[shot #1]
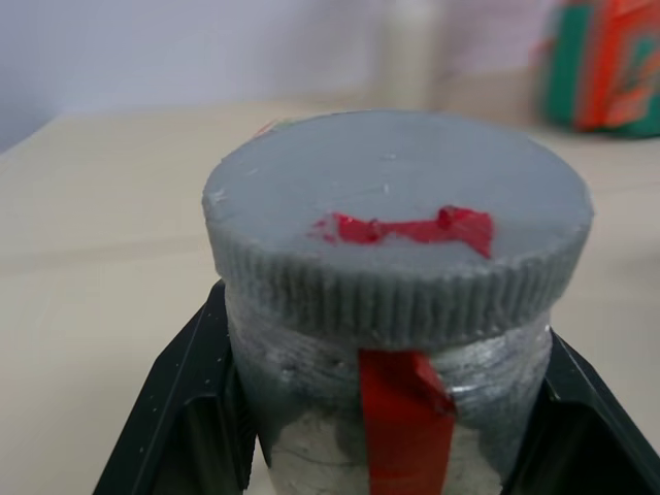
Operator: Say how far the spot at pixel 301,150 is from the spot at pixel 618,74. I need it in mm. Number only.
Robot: 390
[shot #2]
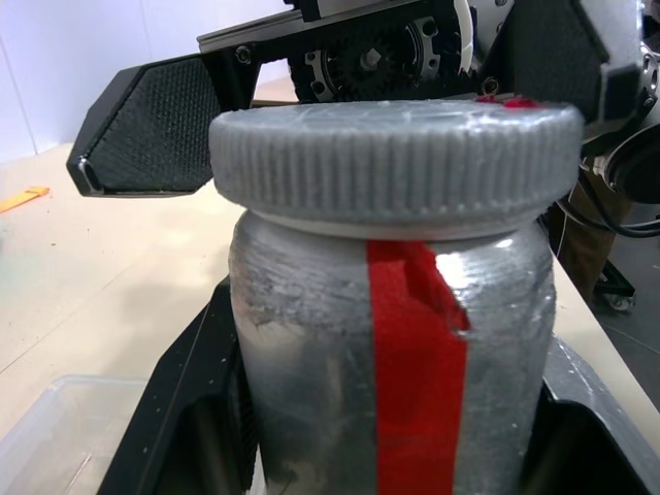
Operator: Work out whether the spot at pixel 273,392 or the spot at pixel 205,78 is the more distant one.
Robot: spot at pixel 205,78
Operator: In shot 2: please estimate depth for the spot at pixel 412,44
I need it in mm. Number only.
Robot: 118
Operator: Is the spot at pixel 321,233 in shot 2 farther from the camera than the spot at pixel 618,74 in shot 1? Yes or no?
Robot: no
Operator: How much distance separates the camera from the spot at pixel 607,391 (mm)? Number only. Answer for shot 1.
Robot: 62
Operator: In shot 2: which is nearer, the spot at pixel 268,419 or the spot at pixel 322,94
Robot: spot at pixel 268,419
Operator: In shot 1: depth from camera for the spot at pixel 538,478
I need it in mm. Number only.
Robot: 64
